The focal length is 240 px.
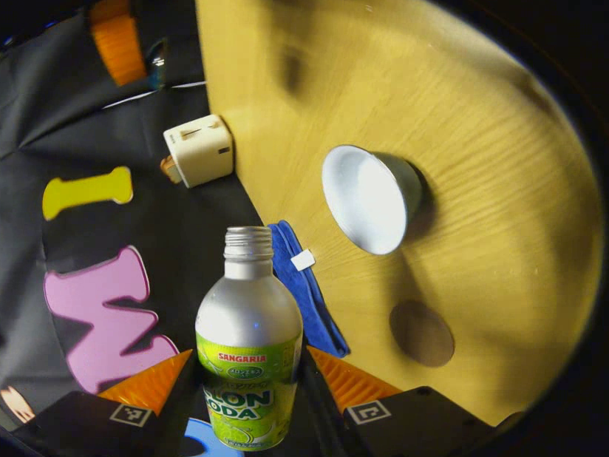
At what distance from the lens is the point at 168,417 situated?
5.4 centimetres

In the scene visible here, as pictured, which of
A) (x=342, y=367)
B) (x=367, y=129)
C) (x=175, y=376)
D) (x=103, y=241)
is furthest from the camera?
(x=103, y=241)

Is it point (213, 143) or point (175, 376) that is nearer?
point (175, 376)

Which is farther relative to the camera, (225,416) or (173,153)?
(173,153)

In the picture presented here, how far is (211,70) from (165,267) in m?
0.55

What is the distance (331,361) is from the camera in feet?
0.38

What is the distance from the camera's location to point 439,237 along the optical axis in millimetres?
160

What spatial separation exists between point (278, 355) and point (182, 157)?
52.4 centimetres

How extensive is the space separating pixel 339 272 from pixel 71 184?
73.6cm

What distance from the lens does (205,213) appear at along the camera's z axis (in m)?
0.54

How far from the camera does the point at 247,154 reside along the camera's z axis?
1.571 feet

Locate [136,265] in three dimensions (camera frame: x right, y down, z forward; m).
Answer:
(-0.359, 0.089, 0.410)

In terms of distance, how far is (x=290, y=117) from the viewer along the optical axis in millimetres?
272

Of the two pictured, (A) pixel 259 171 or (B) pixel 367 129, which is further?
(A) pixel 259 171

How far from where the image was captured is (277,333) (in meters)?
0.10

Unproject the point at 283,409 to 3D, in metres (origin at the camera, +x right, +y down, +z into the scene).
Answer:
(-0.004, 0.122, 0.103)

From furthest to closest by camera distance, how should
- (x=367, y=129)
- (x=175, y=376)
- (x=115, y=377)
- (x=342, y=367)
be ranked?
(x=115, y=377)
(x=367, y=129)
(x=342, y=367)
(x=175, y=376)

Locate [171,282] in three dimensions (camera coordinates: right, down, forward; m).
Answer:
(-0.288, 0.135, 0.444)

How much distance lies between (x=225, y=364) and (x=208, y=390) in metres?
0.03

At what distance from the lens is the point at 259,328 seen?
0.10m

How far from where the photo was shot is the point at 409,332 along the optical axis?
0.22 meters

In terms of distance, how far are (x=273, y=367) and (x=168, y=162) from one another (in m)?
0.61

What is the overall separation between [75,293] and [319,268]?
0.54 meters
